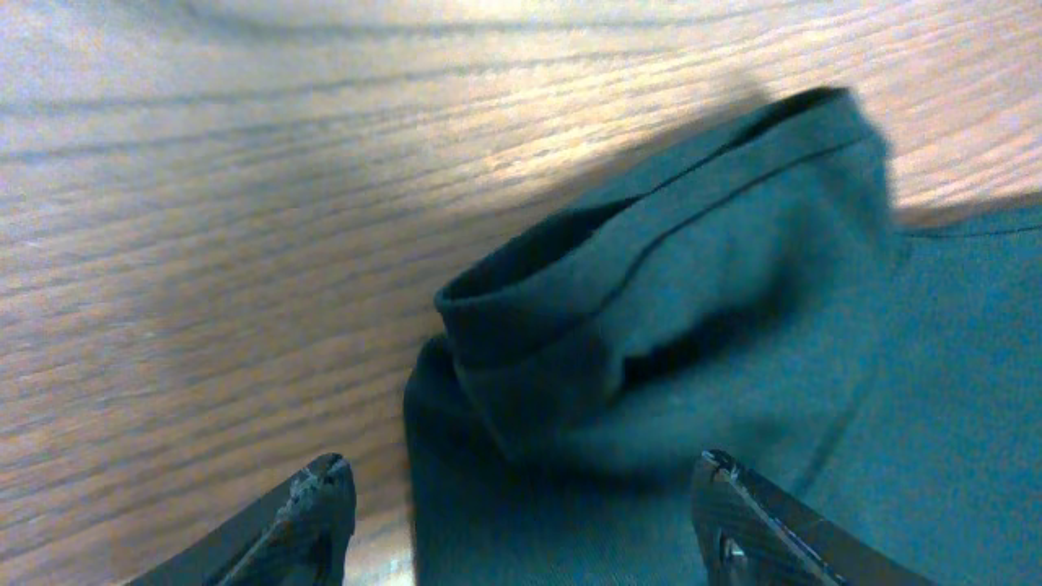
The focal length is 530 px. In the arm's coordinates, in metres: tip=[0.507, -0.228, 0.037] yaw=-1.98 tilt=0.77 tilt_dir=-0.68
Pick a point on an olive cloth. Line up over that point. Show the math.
Olive cloth: pixel (718, 311)
Where the gripper would land: (479, 470)
Offset right in the image ≈ 0.073 m
Offset up in the image ≈ 0.046 m
Image right, in the arm's axes = (cos(yaw), sin(yaw)) = (cos(-1.98), sin(-1.98)) = (-0.398, -0.917)
Image up, in the arm's axes = (-sin(yaw), cos(yaw)) = (0.917, -0.398)
Move = offset right * image right + offset up * image up = 0.073 * (-0.398, -0.917) + 0.046 * (0.917, -0.398) = (0.013, -0.085) m
Goal = tip + move = (0.507, -0.228) + (0.013, -0.085) = (0.520, -0.313) m
Distance to move = sqrt(0.013^2 + (-0.085)^2) = 0.086 m
Lined up before the move (within 0.02 m)? 0.086 >= 0.02, so no
